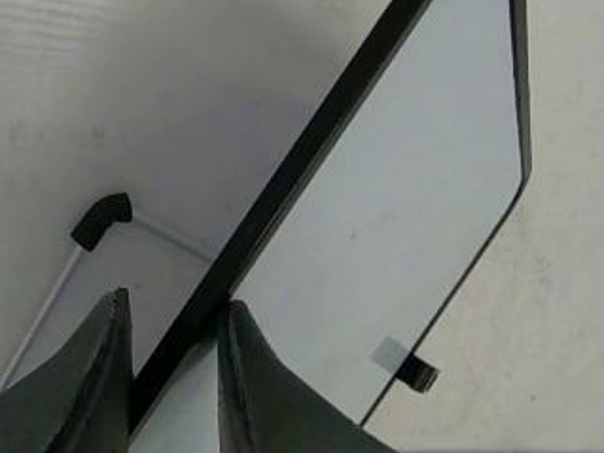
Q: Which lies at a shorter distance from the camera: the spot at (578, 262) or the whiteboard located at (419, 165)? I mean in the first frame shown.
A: The whiteboard located at (419, 165)
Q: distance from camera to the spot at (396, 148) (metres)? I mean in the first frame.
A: 0.179 m
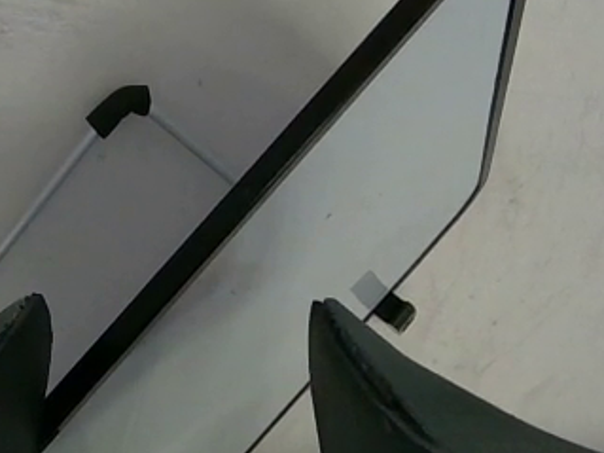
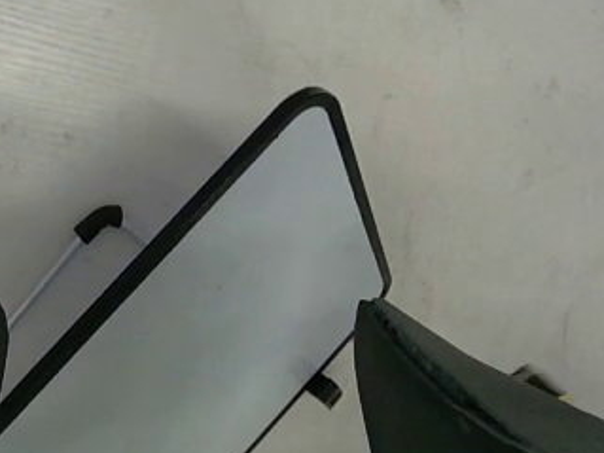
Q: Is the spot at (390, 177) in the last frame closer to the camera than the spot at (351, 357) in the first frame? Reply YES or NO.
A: NO
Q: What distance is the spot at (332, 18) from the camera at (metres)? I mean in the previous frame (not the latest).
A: 0.313 m
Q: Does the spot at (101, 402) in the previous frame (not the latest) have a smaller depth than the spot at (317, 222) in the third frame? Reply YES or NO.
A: YES
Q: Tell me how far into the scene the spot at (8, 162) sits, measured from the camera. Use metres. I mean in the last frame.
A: 0.346 m
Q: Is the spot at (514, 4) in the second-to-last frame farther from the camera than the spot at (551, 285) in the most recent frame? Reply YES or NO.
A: NO
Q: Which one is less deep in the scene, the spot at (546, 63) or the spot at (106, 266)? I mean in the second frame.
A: The spot at (106, 266)
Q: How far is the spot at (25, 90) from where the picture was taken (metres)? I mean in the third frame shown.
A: 0.344 m
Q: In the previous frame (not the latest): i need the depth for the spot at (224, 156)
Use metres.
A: 0.310 m
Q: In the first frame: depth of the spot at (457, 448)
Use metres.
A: 0.398 m
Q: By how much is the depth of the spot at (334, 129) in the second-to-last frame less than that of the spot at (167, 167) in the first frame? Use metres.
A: 0.137 m
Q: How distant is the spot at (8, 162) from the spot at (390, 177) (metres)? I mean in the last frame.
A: 0.216 m
